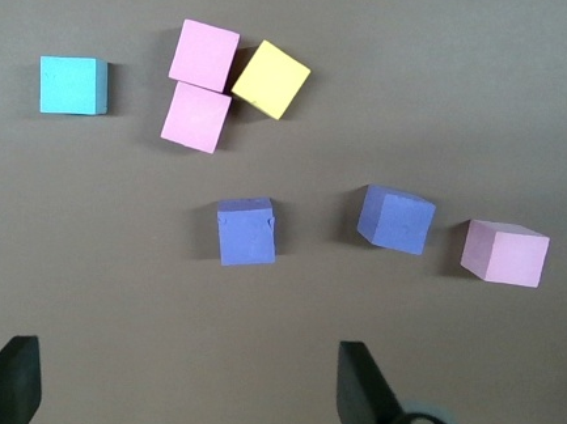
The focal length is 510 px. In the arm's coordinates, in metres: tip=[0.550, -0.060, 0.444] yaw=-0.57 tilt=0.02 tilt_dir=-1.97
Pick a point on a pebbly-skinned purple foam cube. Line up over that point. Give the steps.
Pebbly-skinned purple foam cube: at (396, 216)
Where the gripper would land: (212, 186)
Error right in the image ≈ 0.203 m
Error up in the image ≈ -0.029 m
Image right, in the arm's axes = (cos(yaw), sin(yaw)) = (cos(-0.57), sin(-0.57)) = (0.842, -0.540)
Image up, in the arm's axes = (-sin(yaw), cos(yaw)) = (0.540, 0.842)
Move = error right * image right + error up * image up = 0.203 * (0.842, -0.540) + (-0.029) * (0.540, 0.842) = (0.155, -0.134) m
New position = tip + move = (0.550, -0.060) + (0.155, -0.134) = (0.705, -0.194) m
Length of the move = sqrt(0.155^2 + (-0.134)^2) = 0.205 m
Lined up before moving (within 0.02 m)? 0.205 >= 0.02, so no
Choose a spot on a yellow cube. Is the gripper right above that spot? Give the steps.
Yellow cube: at (267, 84)
Where the gripper would land: (212, 186)
Error right in the image ≈ 0.063 m
Error up in the image ≈ 0.116 m
Image right, in the arm's axes = (cos(yaw), sin(yaw)) = (cos(-0.57), sin(-0.57)) = (0.842, -0.540)
Image up, in the arm's axes = (-sin(yaw), cos(yaw)) = (0.540, 0.842)
Move = error right * image right + error up * image up = 0.063 * (0.842, -0.540) + 0.116 * (0.540, 0.842) = (0.116, 0.064) m
New position = tip + move = (0.550, -0.060) + (0.116, 0.064) = (0.666, 0.004) m
Length of the move = sqrt(0.116^2 + 0.064^2) = 0.132 m
Lined up (within 0.02 m)? 0.132 >= 0.02, so no
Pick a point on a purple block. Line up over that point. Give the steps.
Purple block: at (198, 110)
Where the gripper would land: (212, 186)
Error right in the image ≈ -0.012 m
Error up in the image ≈ 0.091 m
Image right, in the arm's axes = (cos(yaw), sin(yaw)) = (cos(-0.57), sin(-0.57)) = (0.842, -0.540)
Image up, in the arm's axes = (-sin(yaw), cos(yaw)) = (0.540, 0.842)
Move = error right * image right + error up * image up = -0.012 * (0.842, -0.540) + 0.091 * (0.540, 0.842) = (0.039, 0.083) m
New position = tip + move = (0.550, -0.060) + (0.039, 0.083) = (0.589, 0.023) m
Length of the move = sqrt(0.039^2 + 0.083^2) = 0.092 m
Lined up before moving (within 0.02 m)? 0.092 >= 0.02, so no
